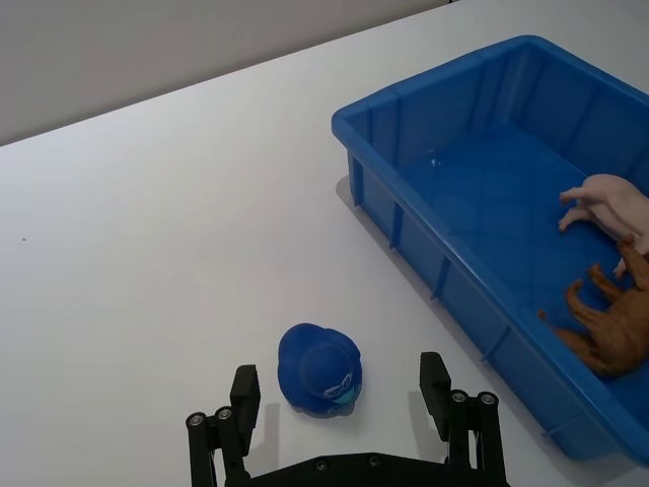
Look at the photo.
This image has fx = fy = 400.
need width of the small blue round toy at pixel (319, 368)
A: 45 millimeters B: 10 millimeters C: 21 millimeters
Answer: A
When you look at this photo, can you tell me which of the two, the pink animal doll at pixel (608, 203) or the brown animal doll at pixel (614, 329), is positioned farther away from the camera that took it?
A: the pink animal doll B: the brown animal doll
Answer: A
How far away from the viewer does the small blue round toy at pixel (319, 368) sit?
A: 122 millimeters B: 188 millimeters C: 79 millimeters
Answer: B
